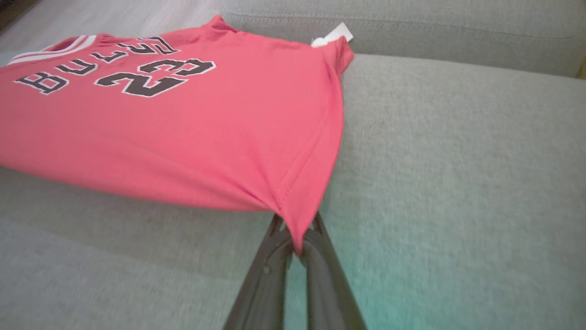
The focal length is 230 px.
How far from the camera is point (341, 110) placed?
154 mm

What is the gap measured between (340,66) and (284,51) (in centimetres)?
5.7

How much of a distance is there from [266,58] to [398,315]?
22.1 centimetres

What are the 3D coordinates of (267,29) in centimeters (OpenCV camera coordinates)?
(-3.8, -22.8, 33.1)

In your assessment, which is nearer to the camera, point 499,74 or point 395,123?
point 395,123

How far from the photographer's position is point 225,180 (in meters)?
0.124

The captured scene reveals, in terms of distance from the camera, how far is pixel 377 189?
0.461 feet

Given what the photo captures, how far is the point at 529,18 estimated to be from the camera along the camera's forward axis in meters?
0.258

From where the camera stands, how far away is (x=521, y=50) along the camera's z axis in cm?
26.8

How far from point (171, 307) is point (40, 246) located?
11.3 cm

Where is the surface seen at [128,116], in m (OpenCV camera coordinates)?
(-0.124, -0.050, 0.167)

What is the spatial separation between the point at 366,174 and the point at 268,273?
10.1 centimetres

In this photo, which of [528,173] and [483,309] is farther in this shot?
[528,173]

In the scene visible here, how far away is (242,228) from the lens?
13.5 centimetres

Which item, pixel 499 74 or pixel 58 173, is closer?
pixel 58 173

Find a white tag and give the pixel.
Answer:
(337, 35)

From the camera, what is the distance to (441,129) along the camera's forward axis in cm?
16.1

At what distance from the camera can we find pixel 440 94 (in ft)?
0.594
